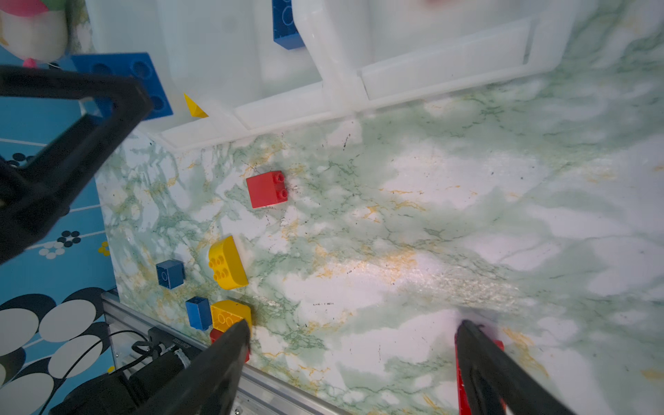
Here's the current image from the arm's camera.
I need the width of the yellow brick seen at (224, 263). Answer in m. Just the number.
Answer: 0.036
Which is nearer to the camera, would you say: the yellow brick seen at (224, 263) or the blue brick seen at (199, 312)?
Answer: yellow brick
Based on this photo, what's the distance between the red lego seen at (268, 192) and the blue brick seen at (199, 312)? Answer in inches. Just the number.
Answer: 8.9
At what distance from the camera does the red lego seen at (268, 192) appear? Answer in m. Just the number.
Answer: 0.242
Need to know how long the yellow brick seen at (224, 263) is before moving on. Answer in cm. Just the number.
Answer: 5.8
